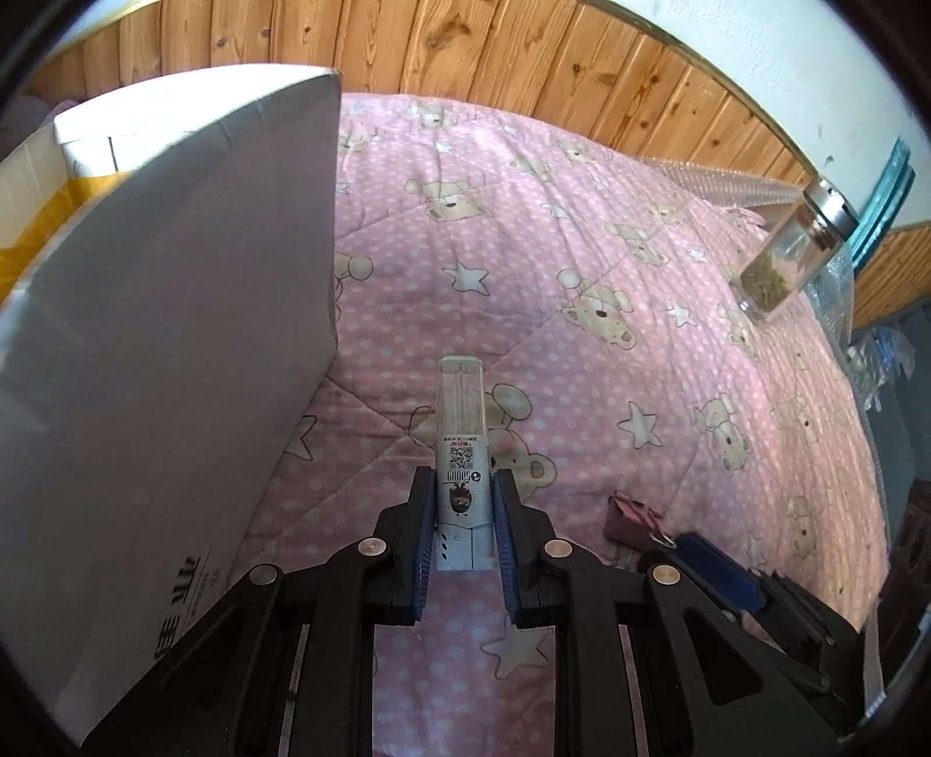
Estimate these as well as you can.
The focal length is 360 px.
[INFO] the small plastic tube at [462, 460] aperture needed (millimeters): 18
[INFO] the cardboard box at [174, 326] depth estimate (millimeters): 48
[INFO] the small plastic tube at [462, 460] range from camera (millimeters): 122
[INFO] the pink bear-print quilt at [582, 292] camera range (millimeters): 220
